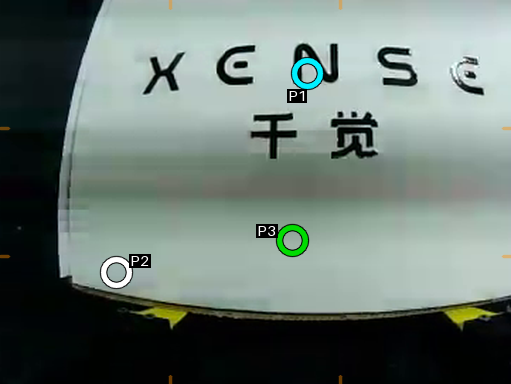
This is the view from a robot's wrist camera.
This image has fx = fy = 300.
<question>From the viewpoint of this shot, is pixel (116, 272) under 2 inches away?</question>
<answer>no</answer>
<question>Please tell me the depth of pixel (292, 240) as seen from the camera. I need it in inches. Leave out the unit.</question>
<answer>3.1</answer>
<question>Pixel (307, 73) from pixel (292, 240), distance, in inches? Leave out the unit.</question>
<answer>1.8</answer>
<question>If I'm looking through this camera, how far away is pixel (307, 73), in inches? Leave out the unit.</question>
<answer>3.1</answer>
